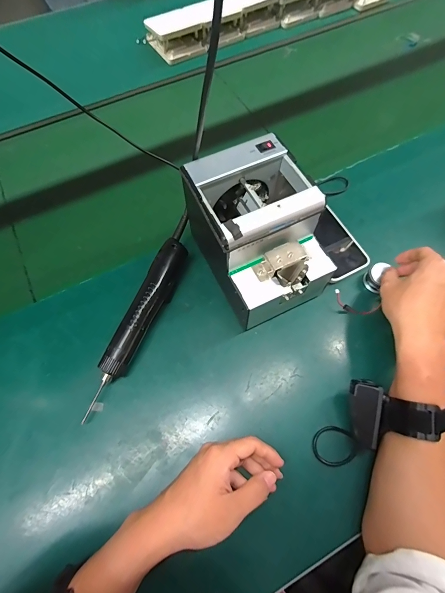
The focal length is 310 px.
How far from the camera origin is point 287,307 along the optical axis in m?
0.438

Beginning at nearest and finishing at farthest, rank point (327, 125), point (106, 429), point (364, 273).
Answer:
point (106, 429)
point (364, 273)
point (327, 125)

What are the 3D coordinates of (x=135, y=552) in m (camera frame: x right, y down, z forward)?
(-0.076, 0.224, 0.269)

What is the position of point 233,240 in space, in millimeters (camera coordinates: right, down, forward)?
(12, -59, 324)

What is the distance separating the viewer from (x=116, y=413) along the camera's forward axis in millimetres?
394

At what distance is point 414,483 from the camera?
30.2 cm

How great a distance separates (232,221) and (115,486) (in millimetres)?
330

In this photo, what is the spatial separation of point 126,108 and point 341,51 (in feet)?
1.738

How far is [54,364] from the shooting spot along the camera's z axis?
16.39 inches

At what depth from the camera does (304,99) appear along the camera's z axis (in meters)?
0.651

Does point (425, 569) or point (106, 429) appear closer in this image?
point (425, 569)

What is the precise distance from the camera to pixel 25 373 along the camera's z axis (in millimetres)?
412

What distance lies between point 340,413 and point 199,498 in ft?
0.649

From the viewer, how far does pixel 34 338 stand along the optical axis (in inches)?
16.90

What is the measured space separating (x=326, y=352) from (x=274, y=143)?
0.276 meters

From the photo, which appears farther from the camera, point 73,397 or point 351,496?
point 73,397

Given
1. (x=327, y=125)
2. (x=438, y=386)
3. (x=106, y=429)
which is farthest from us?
(x=327, y=125)

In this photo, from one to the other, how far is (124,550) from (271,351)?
0.258 metres

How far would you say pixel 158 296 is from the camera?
42.1 centimetres

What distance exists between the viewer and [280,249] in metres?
0.361

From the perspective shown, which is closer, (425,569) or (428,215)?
(425,569)

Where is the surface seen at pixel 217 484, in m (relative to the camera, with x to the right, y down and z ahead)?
(-0.005, 0.178, 0.291)

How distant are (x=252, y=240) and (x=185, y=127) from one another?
46.5 cm
